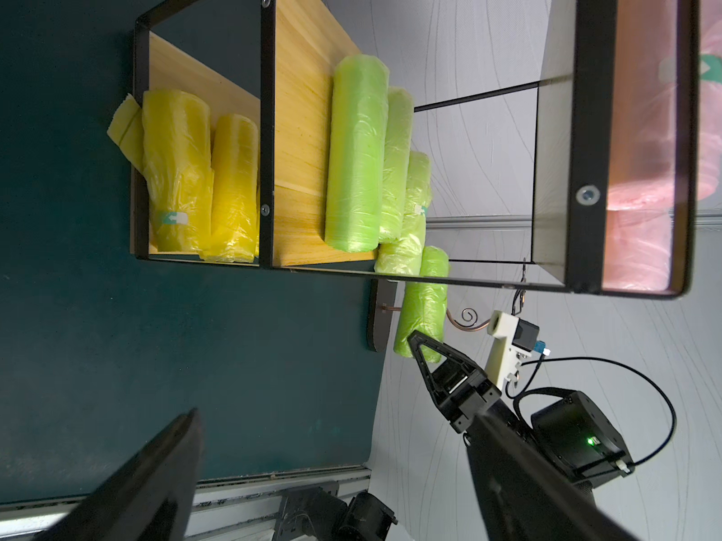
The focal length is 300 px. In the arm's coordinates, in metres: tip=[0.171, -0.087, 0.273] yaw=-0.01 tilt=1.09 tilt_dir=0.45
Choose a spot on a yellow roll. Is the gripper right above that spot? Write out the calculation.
Yellow roll: at (178, 173)
Spot straight below the gripper: (30, 321)
Offset right in the picture ≈ 0.079 m
Offset up in the picture ≈ 0.108 m
Picture right, in the arm's axes = (cos(yaw), sin(yaw)) = (cos(-0.01), sin(-0.01)) = (1.000, -0.010)
Picture up, in the arm's axes = (-sin(yaw), cos(yaw)) = (0.010, 1.000)
Move = offset right × picture right + offset up × picture up = 0.079 × (1.000, -0.010) + 0.108 × (0.010, 1.000) = (0.080, 0.107) m
Target = tip + move = (0.171, -0.087) + (0.080, 0.107) = (0.251, 0.020) m
Length of the move = √(0.080² + 0.107²) = 0.134 m
Lined up (within 0.02 m)? 0.134 ≥ 0.02, so no
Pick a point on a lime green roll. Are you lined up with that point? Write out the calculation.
Lime green roll: at (401, 104)
Spot straight below the gripper: (30, 321)
Offset right in the picture ≈ 0.194 m
Offset up in the picture ≈ 0.170 m
Picture right, in the arm's axes = (cos(yaw), sin(yaw)) = (cos(-0.01), sin(-0.01)) = (1.000, -0.010)
Picture up, in the arm's axes = (-sin(yaw), cos(yaw)) = (0.010, 1.000)
Move = offset right × picture right + offset up × picture up = 0.194 × (1.000, -0.010) + 0.170 × (0.010, 1.000) = (0.196, 0.168) m
Target = tip + move = (0.171, -0.087) + (0.196, 0.168) = (0.367, 0.081) m
Length of the move = √(0.196² + 0.168²) = 0.258 m
Lined up (within 0.02 m)? 0.258 ≥ 0.02, so no
